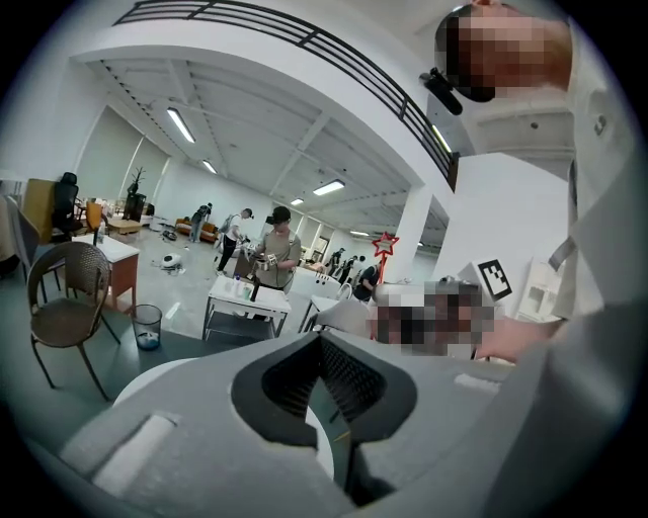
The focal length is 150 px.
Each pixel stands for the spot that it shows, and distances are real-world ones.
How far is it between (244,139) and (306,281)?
3.73m

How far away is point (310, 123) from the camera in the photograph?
169.9 centimetres

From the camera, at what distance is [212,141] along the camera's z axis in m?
2.63

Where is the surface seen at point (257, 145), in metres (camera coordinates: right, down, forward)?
(-1.284, -2.275, 2.590)

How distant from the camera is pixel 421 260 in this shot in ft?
14.23

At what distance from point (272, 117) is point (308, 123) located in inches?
22.40

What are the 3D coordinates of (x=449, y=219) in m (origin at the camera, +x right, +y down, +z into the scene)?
(2.192, -0.632, 2.115)

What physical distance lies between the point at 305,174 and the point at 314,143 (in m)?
1.36

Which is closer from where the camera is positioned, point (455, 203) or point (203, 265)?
point (455, 203)

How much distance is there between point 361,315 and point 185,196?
631.1 cm

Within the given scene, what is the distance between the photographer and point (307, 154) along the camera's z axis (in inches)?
87.21

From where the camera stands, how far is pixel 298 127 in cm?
184.6

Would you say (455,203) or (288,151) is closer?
(455,203)

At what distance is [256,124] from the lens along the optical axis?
6.373 ft

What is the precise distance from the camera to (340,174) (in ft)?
8.43

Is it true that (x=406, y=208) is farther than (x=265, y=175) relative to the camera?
No

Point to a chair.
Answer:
(66,305)

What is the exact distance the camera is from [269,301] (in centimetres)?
131.2
